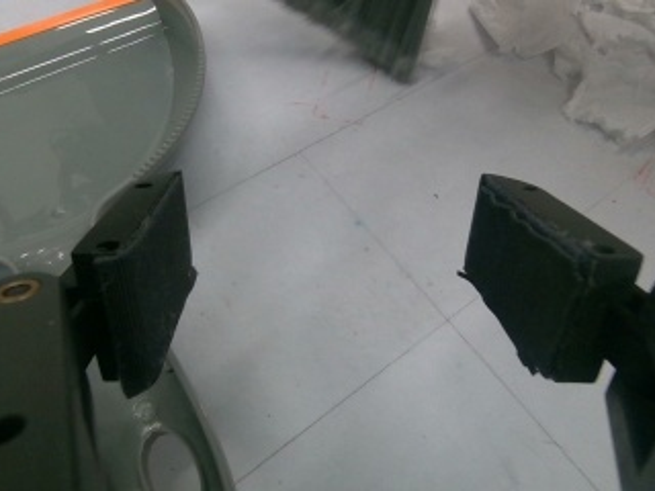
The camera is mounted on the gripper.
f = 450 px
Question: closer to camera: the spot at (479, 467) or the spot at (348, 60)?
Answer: spot at (479, 467)

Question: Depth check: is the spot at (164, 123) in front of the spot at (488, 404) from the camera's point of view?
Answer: Nope

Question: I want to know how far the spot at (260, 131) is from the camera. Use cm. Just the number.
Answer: 19.9

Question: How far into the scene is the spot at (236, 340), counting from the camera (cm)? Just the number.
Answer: 15.4

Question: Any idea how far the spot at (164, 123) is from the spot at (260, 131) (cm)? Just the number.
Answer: 4.3

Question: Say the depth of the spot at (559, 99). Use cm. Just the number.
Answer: 22.1

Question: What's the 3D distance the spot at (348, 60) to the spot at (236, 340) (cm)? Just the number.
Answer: 15.2

